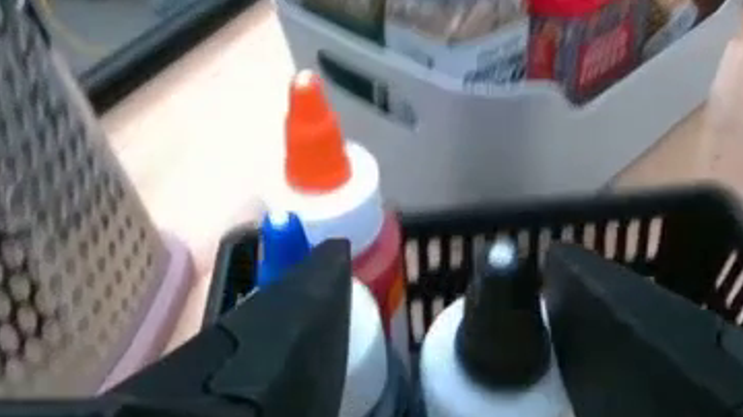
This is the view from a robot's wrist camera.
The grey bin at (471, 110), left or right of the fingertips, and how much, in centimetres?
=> Right by 1.6cm.
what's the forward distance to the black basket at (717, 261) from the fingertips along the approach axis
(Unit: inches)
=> 3.1in.
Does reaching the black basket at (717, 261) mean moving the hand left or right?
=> Right.
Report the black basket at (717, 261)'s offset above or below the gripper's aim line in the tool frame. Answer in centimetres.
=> Down by 4.1cm.
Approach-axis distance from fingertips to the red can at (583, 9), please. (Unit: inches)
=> 6.2in.
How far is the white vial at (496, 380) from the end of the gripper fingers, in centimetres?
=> 2.0cm.
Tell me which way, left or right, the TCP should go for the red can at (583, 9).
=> Right.
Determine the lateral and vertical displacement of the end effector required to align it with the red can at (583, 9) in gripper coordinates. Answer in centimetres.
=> Right by 6.1cm, up by 2.3cm.
